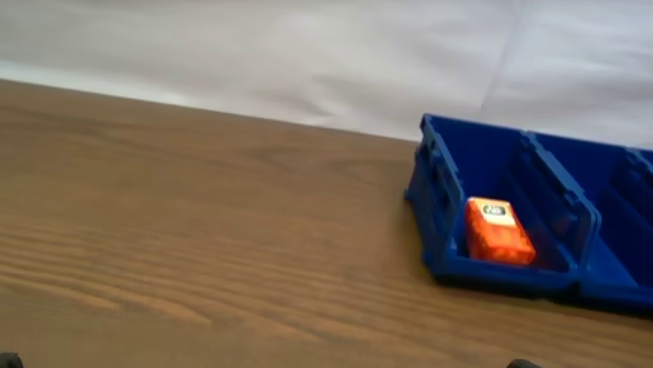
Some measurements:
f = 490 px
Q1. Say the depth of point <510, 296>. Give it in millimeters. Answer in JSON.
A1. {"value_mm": 401}

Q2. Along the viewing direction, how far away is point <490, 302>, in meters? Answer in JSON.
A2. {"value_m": 0.392}

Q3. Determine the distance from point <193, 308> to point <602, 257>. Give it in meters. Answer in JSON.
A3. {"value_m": 0.373}

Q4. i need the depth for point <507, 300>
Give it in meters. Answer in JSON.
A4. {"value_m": 0.397}

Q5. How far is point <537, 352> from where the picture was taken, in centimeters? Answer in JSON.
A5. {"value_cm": 35.6}

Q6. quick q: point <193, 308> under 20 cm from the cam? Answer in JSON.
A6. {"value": false}

